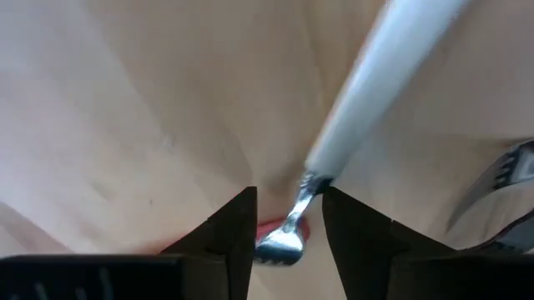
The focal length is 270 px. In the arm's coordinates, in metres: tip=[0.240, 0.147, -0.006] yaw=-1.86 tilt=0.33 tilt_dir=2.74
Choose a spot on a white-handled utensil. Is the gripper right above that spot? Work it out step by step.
White-handled utensil: pixel (376, 83)
Going straight down, the gripper lands at: (293, 188)
Error right in the picture: about 0.023 m
Error up in the picture: about 0.050 m
Picture right, in the arm's axes = (cos(yaw), sin(yaw)) = (cos(-1.86), sin(-1.86)) = (-0.285, -0.958)
Picture up, in the arm's axes = (-sin(yaw), cos(yaw)) = (0.958, -0.285)
Move = error right * picture right + error up * picture up = 0.023 * (-0.285, -0.958) + 0.050 * (0.958, -0.285) = (0.041, -0.036) m
Target = tip + move = (0.240, 0.147) + (0.041, -0.036) = (0.281, 0.111) m
Distance to move = sqrt(0.041^2 + (-0.036)^2) = 0.055 m
Lined up (within 0.02 m)? 0.055 >= 0.02, so no
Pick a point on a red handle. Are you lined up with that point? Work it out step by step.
Red handle: pixel (271, 227)
Going straight down, the gripper lands at: (293, 188)
Error right in the picture: about -0.010 m
Error up in the picture: about -0.021 m
Picture right, in the arm's axes = (cos(yaw), sin(yaw)) = (cos(-1.86), sin(-1.86)) = (-0.285, -0.958)
Picture up, in the arm's axes = (-sin(yaw), cos(yaw)) = (0.958, -0.285)
Move = error right * picture right + error up * picture up = -0.010 * (-0.285, -0.958) + (-0.021) * (0.958, -0.285) = (-0.017, 0.016) m
Target = tip + move = (0.240, 0.147) + (-0.017, 0.016) = (0.223, 0.163) m
Distance to move = sqrt((-0.017)^2 + 0.016^2) = 0.023 m
Lined up (within 0.02 m)? 0.023 >= 0.02, so no
